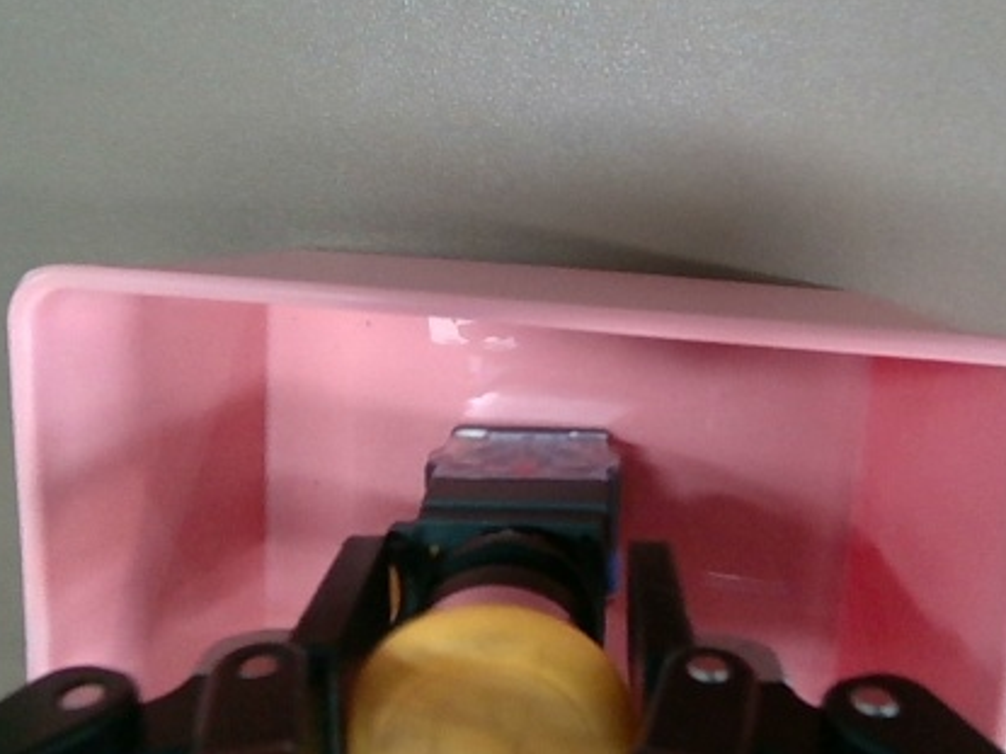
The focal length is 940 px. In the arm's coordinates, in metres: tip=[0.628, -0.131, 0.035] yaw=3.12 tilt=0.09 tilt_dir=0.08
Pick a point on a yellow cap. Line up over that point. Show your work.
Yellow cap: pixel (490, 718)
Spot straight below the gripper: (514, 597)
Gap right in the image ≈ 0.003 m
Gap up in the image ≈ 0.002 m
Image right, in the arm's axes = (cos(yaw), sin(yaw)) = (cos(3.12), sin(3.12)) = (-1.000, 0.022)
Image up, in the arm's axes = (-sin(yaw), cos(yaw)) = (-0.022, -1.000)
Move = gap right × image right + gap up × image up = 0.003 × (-1.000, 0.022) + 0.002 × (-0.022, -1.000) = (-0.003, -0.002) m
Target = tip + move = (0.628, -0.131) + (-0.003, -0.002) = (0.625, -0.133) m
Distance to move = √((-0.003)² + (-0.002)²) = 0.004 m
Lined up already (within 0.02 m)? 0.004 < 0.02, so yes
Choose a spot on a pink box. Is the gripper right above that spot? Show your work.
Pink box: pixel (842, 459)
Spot straight below the gripper: (514, 597)
Gap right in the image ≈ 0.065 m
Gap up in the image ≈ 0.011 m
Image right, in the arm's axes = (cos(yaw), sin(yaw)) = (cos(3.12), sin(3.12)) = (-1.000, 0.022)
Image up, in the arm's axes = (-sin(yaw), cos(yaw)) = (-0.022, -1.000)
Move = gap right × image right + gap up × image up = 0.065 × (-1.000, 0.022) + 0.011 × (-0.022, -1.000) = (-0.065, -0.010) m
Target = tip + move = (0.628, -0.131) + (-0.065, -0.010) = (0.563, -0.141) m
Distance to move = √((-0.065)² + (-0.010)²) = 0.066 m
Lined up (within 0.02 m)? 0.066 ≥ 0.02, so no
